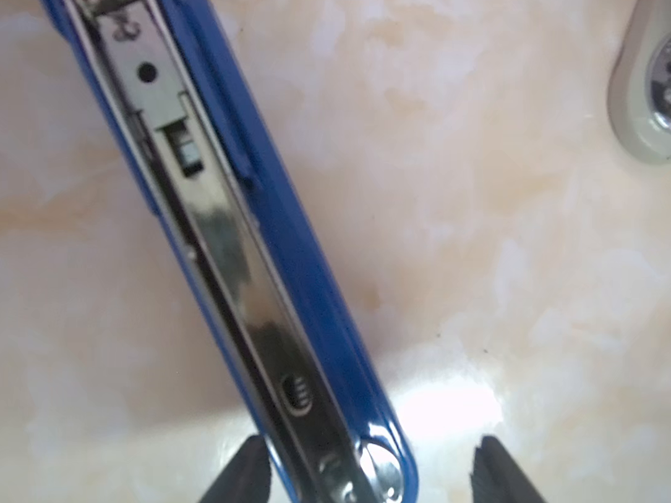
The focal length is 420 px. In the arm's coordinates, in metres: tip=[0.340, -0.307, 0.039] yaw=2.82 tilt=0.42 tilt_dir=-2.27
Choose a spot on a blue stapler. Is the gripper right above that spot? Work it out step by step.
Blue stapler: pixel (138, 26)
Spot straight below the gripper: (364, 459)
Gap right in the image ≈ -0.044 m
Gap up in the image ≈ 0.088 m
Image right, in the arm's axes = (cos(yaw), sin(yaw)) = (cos(2.82), sin(2.82)) = (-0.949, 0.316)
Image up, in the arm's axes = (-sin(yaw), cos(yaw)) = (-0.316, -0.949)
Move = gap right * image right + gap up * image up = -0.044 * (-0.949, 0.316) + 0.088 * (-0.316, -0.949) = (0.014, -0.097) m
Target = tip + move = (0.340, -0.307) + (0.014, -0.097) = (0.354, -0.404) m
Length of the move = sqrt(0.014^2 + (-0.097)^2) = 0.098 m
Lined up (within 0.02 m)? 0.098 >= 0.02, so no
